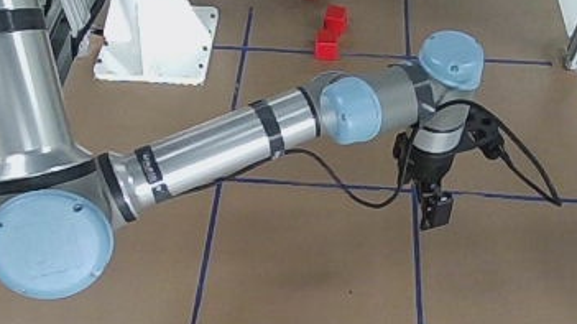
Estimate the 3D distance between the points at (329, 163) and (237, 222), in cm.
23.7
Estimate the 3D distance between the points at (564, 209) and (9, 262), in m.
1.027
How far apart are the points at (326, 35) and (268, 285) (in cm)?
64.6
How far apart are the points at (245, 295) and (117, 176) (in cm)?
43.0
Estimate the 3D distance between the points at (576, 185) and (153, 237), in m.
0.861
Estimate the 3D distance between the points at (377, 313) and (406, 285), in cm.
8.0
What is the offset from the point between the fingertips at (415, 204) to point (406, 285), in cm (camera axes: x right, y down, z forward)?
1.1, 14.9, 13.8
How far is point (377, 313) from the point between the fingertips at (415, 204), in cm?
22.7
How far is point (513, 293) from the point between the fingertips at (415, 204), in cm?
29.2
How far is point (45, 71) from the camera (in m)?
0.597
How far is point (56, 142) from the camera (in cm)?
60.8
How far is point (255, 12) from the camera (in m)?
1.563
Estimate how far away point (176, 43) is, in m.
1.422
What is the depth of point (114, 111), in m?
1.364
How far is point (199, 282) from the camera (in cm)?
112.0
